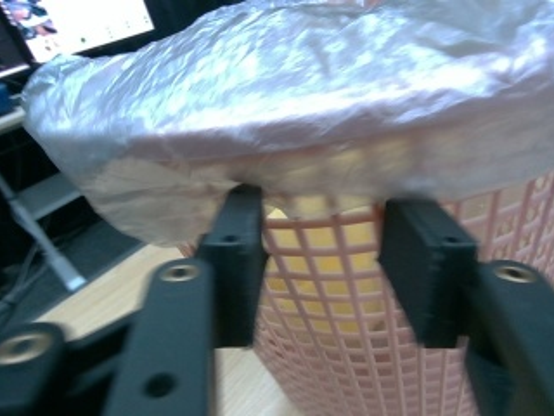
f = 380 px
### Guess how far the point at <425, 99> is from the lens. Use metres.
0.077 metres

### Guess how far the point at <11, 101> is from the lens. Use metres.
1.390 metres

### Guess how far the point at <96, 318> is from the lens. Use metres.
0.442 metres

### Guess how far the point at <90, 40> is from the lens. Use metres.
1.799 metres

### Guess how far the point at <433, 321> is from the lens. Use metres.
0.075 metres

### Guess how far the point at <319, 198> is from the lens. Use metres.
0.097 metres

